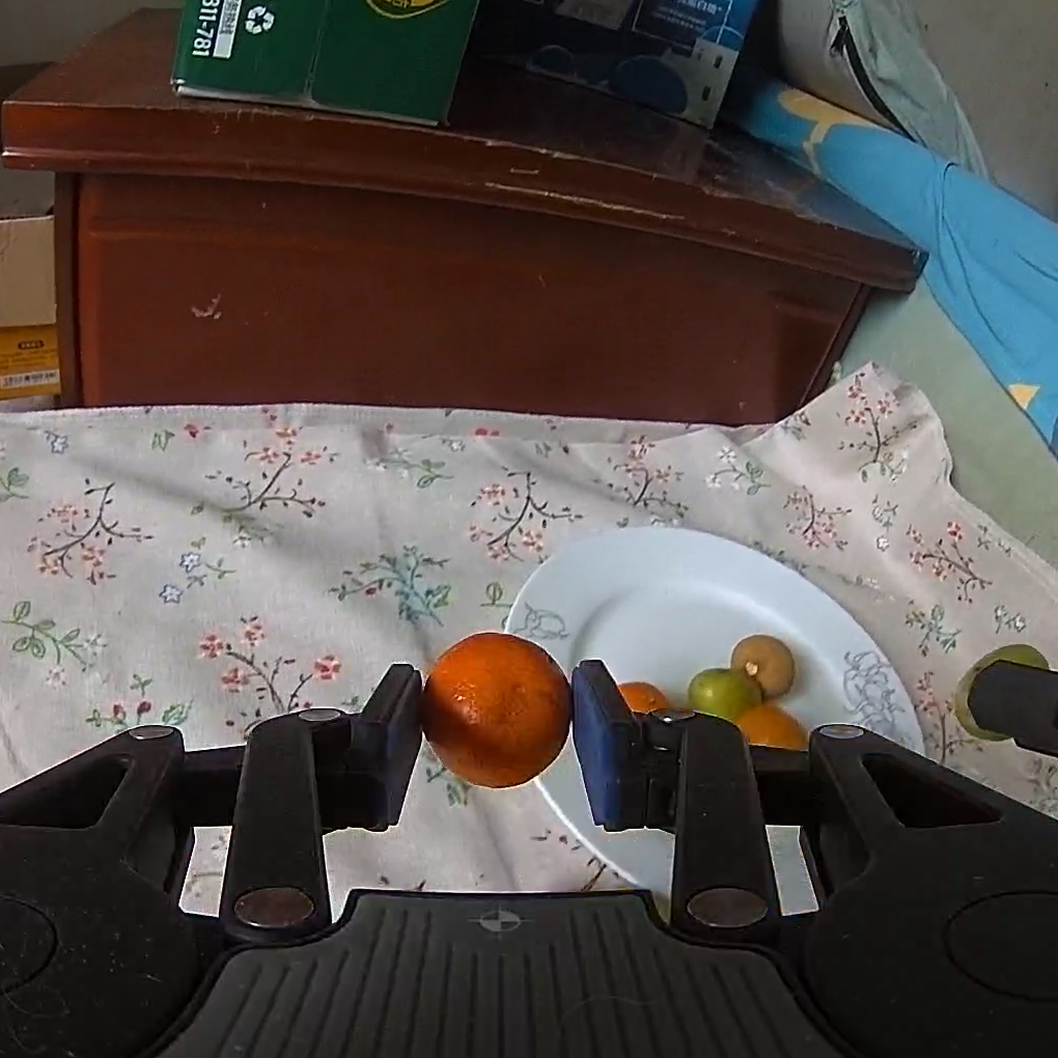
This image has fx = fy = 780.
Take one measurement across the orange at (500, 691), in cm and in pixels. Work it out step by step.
Actual size ≈ 3.0 cm
Edge pixels: (479, 784), (513, 636)
Apparent size = √((513 − 479)² + (784 − 636)²) = 152 px
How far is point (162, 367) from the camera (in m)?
0.34
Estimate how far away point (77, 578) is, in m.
0.28
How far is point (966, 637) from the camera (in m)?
0.38
